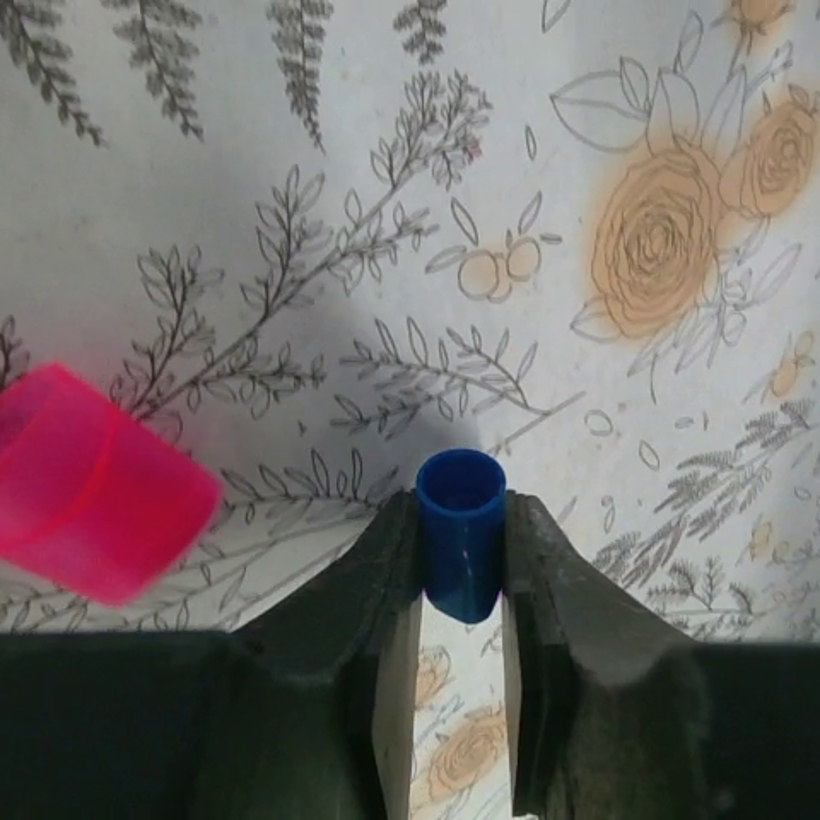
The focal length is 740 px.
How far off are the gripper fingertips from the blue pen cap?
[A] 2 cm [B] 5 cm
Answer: A
